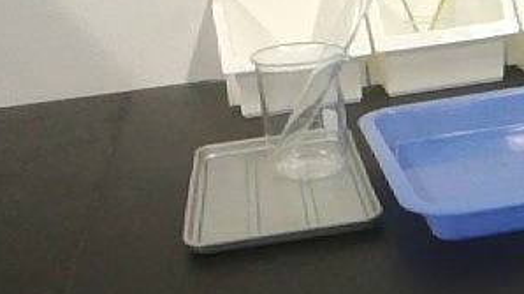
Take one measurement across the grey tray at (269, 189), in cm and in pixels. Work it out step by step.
Physical size ≈ 14.5 cm
Opposite edges: (186, 202), (364, 175)
Size in the image = √((364 - 186)² + (202 - 175)²) = 180 px
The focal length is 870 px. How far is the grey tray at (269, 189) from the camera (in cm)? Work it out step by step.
Depth = focal length × physical size / size in the image = 870 × 14.5 / 180 = 70.1 cm
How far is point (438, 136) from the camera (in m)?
0.782
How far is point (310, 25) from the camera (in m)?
1.088
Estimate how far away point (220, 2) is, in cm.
93.9
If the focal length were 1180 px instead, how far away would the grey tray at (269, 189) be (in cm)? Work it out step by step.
Depth = focal length × physical size / size in the image = 1180 × 14.5 / 180 = 95.1 cm
